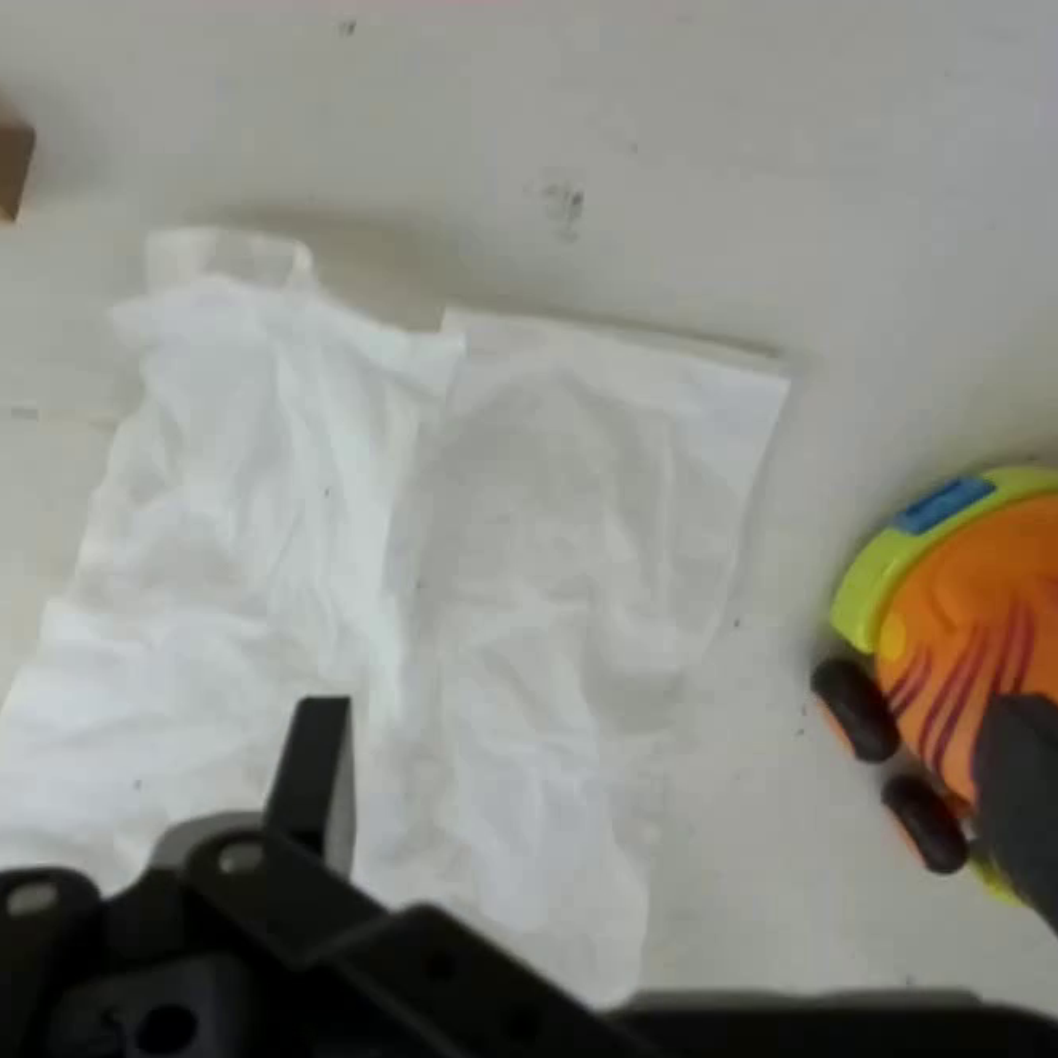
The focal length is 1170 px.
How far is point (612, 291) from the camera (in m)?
0.286
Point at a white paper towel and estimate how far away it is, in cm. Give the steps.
Position in the image: (384, 608)
Opposite edges: (82, 540), (680, 691)
Span in the image = sqrt((680 - 82)^2 + (691 - 540)^2) = 617 px
Real span: about 16.4 cm
Distance = focal length * real span / span in the image = 1170 * 16.4 / 617 = 31.1 cm
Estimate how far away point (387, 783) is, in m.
0.322
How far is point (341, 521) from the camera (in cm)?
30.1
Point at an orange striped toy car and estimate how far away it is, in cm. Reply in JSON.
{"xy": [1038, 592], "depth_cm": 26.6}
